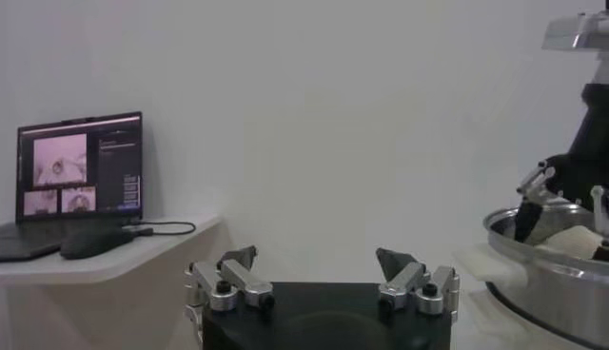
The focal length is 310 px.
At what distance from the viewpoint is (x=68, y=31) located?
2.584 ft

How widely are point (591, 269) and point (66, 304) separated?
3.546ft

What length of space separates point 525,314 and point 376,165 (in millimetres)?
395

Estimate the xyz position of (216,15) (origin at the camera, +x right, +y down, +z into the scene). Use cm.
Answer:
(-20.5, -36.7, 71.1)

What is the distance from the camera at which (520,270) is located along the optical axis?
0.976 feet

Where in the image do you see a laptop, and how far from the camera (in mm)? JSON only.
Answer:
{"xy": [81, 171], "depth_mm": 742}

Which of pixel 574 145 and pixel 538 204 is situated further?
pixel 538 204

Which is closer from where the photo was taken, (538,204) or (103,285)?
(538,204)

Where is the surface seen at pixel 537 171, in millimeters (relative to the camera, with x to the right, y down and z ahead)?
(254, -5, 341)

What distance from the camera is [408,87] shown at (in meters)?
0.641

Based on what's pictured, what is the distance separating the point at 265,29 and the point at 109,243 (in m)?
0.524

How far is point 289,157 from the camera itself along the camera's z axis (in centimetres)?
69.1

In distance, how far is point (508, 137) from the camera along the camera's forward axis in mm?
611

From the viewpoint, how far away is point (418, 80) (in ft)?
2.091

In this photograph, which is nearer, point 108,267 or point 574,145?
point 574,145

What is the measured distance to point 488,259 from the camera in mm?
330

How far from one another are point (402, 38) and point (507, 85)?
0.736 ft

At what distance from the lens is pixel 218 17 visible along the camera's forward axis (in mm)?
711
